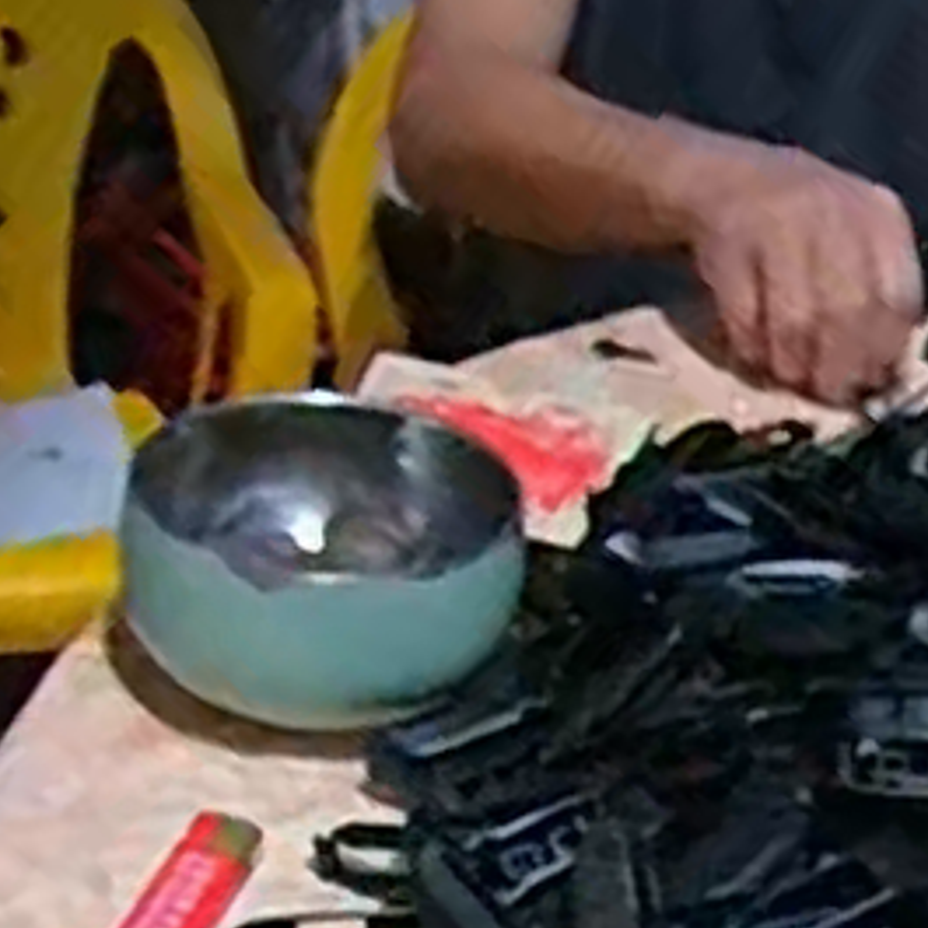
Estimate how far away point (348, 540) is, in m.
0.558
